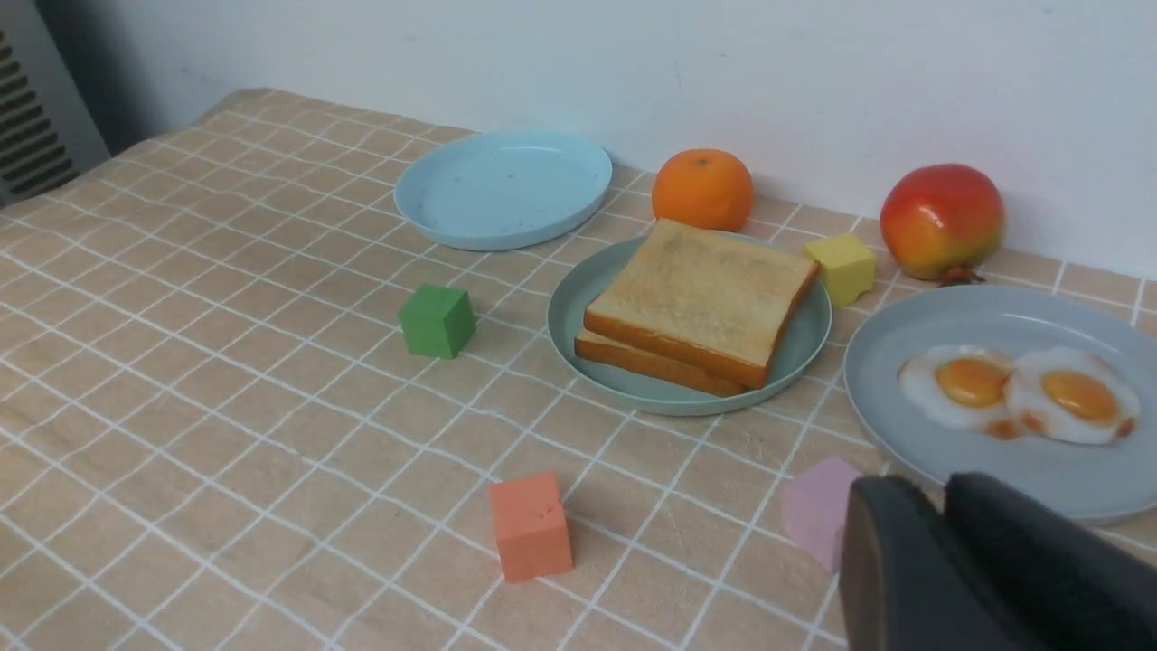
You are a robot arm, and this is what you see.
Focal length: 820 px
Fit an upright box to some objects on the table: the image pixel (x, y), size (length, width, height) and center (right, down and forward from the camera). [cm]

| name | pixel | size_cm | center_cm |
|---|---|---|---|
| orange block | [531, 533] | [3.6, 3.4, 3.5] | [-2.3, 10.5, 41.2] |

